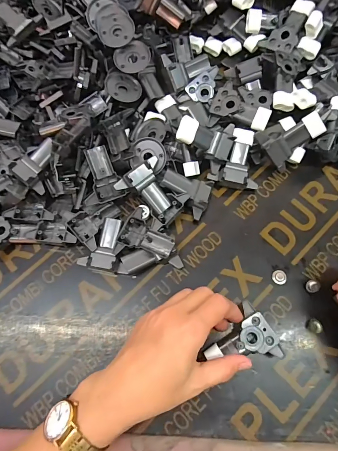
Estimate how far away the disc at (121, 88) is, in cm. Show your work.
Edges: (104, 88), (142, 88)
Physical size ≈ 4.5 cm
Size in pixels = 142 - 104 = 38 px
Focal length ≈ 300 px
Depth = focal length · physical size / size in pixels = 300 · 4.5 / 38 = 35.5 cm
